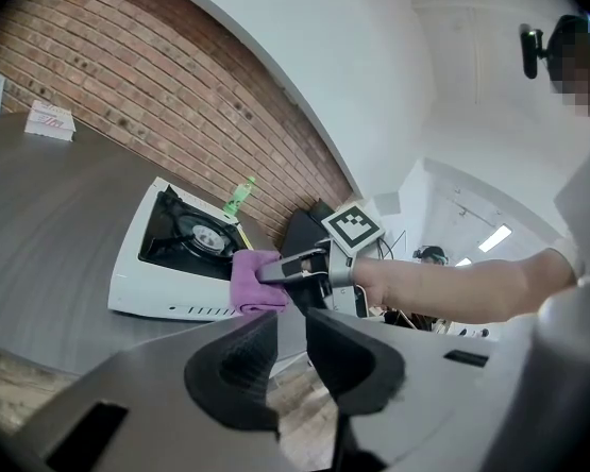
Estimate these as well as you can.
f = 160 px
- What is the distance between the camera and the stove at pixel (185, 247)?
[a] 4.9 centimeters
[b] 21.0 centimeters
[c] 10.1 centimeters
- b
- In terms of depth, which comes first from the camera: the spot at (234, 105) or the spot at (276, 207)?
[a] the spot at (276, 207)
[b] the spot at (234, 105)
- b
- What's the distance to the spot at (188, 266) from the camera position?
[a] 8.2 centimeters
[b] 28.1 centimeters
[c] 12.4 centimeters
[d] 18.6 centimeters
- d
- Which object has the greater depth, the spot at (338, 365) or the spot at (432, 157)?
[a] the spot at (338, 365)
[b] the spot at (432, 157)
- b
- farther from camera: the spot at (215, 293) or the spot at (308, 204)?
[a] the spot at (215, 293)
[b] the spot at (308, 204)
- b
